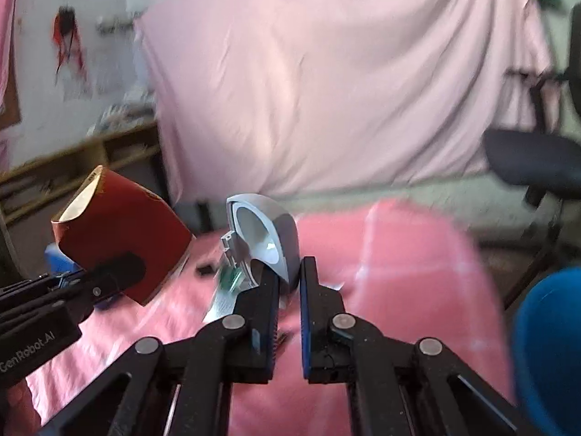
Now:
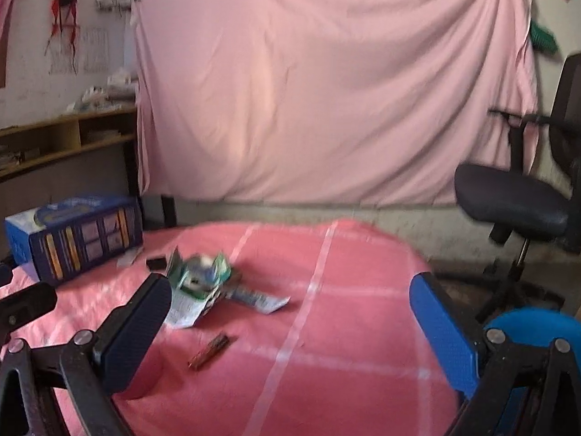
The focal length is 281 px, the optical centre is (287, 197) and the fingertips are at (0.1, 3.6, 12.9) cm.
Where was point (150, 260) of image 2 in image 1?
[200, 267]
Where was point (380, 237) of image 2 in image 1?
[419, 215]
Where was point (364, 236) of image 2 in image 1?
[404, 216]
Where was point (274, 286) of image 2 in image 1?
[326, 275]
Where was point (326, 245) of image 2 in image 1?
[369, 228]
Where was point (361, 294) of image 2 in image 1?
[410, 273]
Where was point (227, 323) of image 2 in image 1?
[285, 318]
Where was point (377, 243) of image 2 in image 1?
[418, 222]
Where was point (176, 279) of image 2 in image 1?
[227, 282]
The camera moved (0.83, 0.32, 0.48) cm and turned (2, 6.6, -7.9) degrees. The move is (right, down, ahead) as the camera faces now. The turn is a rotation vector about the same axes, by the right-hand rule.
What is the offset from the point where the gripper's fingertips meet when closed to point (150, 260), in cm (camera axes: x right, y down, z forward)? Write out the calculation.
Match in image 1: (200, 267)
Lens distortion: too large to triangulate
Depth by eye ~ 30.0 cm
Right of the camera ~ -16.3 cm
Down from the camera ~ 7.5 cm
From the fingertips = (right, down, depth) - fingertips = (-16.3, 7.5, 30.0) - (0.1, 3.6, 12.9) = (-16.4, 3.9, 17.1) cm
Between the fingers? no
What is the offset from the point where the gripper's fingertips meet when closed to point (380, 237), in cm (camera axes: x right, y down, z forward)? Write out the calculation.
Match in image 1: (419, 215)
Lens distortion: small
With the camera's turn undone = (419, 215) rotated by (-2, -6.6, 7.9) degrees = (378, 239)
Disparity in x = 378 - 380 = -2 px, too small to triangulate
Depth by eye ~ 35.8 cm
Right of the camera ~ 12.4 cm
Down from the camera ~ 5.3 cm
From the fingertips = (right, down, depth) - fingertips = (12.4, 5.3, 35.8) - (0.1, 3.6, 12.9) = (12.3, 1.7, 22.9) cm
Between the fingers? no
